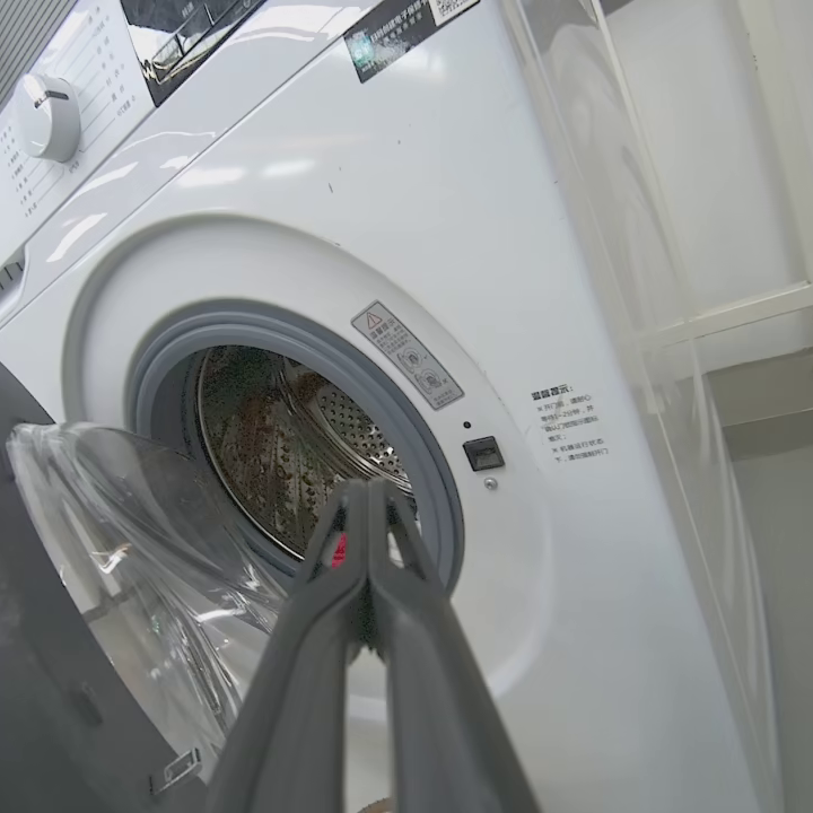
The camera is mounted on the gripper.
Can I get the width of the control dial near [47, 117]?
around 4 centimetres
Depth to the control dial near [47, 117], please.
around 36 centimetres
